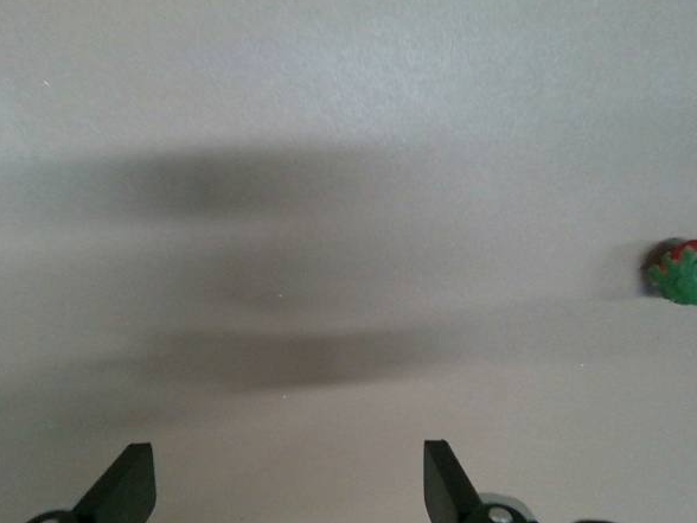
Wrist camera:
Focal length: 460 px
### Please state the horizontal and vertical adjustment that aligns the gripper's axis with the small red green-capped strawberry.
right: 7.1 inches / up: 2.1 inches

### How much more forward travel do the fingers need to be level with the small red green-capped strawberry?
2.3 inches

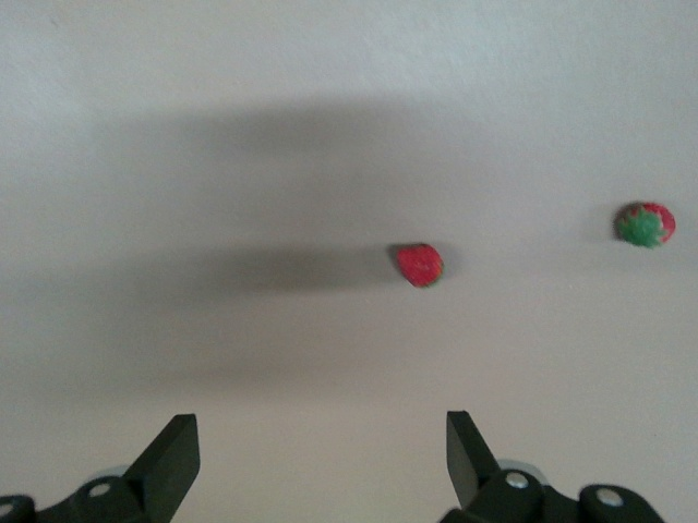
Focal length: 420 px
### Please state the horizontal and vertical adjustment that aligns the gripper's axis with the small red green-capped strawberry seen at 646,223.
right: 8.7 inches / up: 2.8 inches

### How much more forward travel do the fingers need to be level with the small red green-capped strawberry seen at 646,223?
5.5 inches

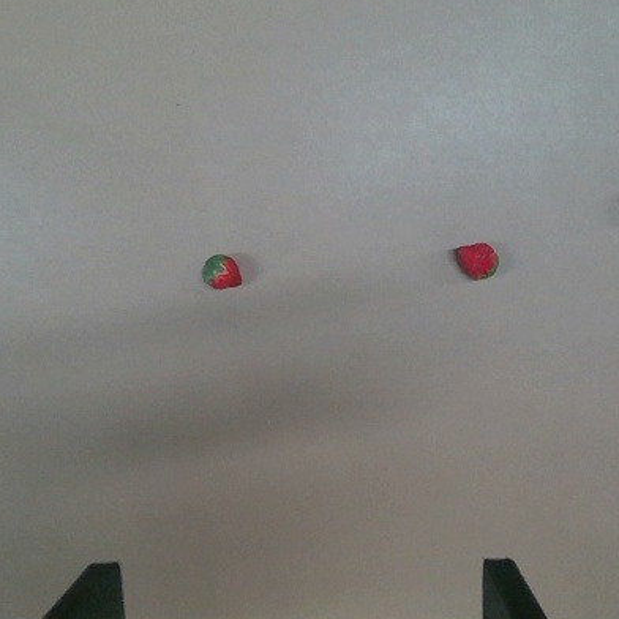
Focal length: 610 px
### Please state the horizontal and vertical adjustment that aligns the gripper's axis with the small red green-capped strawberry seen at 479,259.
right: 5.3 inches / up: 3.6 inches

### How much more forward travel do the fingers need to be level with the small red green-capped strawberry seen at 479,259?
15.8 inches

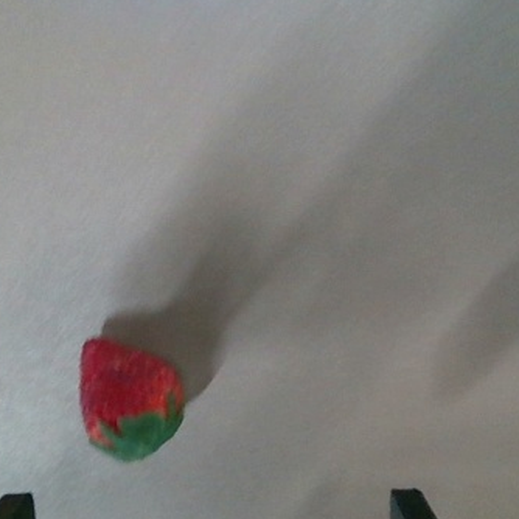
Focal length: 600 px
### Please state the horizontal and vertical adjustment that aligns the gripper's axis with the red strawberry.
left: 1.0 inches / up: 1.0 inches

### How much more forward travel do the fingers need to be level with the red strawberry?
0.8 inches

